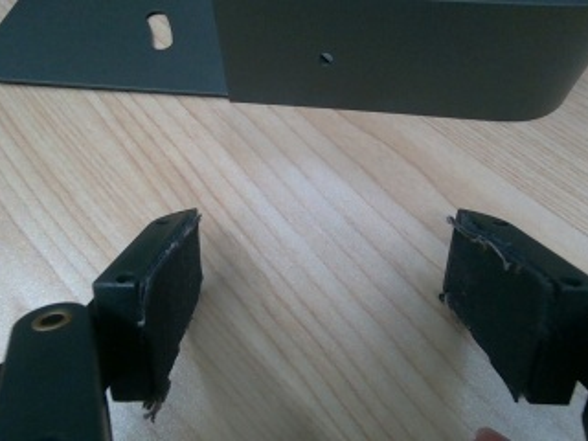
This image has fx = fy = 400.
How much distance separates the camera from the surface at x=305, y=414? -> Along the camera's viewing axis, the surface at x=305, y=414 is 9.2 cm out.
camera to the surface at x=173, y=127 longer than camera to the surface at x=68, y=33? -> No
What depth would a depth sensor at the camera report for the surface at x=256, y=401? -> Relative to the camera, the surface at x=256, y=401 sits at a depth of 9.3 cm.
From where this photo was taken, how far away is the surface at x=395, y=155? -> The surface at x=395, y=155 has a depth from the camera of 12.8 cm.
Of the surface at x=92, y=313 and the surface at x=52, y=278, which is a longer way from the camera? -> Measured from the camera, the farther of the surface at x=92, y=313 and the surface at x=52, y=278 is the surface at x=52, y=278.
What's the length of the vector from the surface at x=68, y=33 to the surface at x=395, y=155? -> The actual distance between the surface at x=68, y=33 and the surface at x=395, y=155 is close to 13.7 cm.
